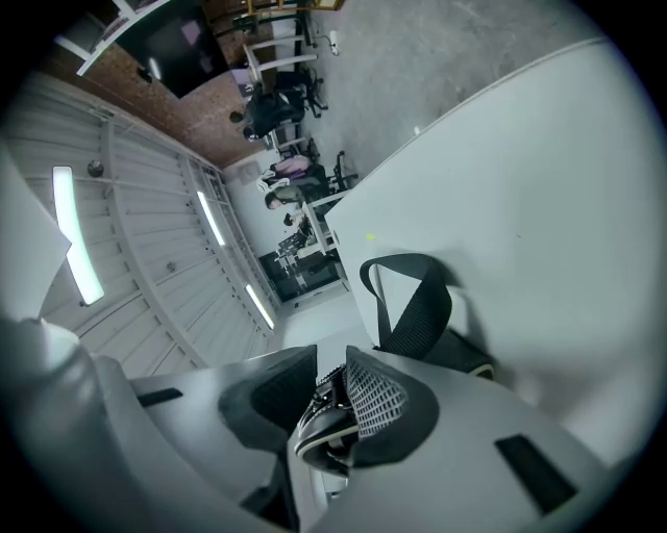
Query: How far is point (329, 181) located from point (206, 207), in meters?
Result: 2.298 m
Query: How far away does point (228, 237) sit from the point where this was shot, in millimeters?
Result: 3190 mm
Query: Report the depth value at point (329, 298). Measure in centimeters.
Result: 413.0 cm
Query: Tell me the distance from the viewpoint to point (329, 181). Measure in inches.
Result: 71.6 in
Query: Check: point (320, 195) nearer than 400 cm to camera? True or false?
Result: true
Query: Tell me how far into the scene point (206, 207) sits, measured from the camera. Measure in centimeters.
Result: 226.2 cm
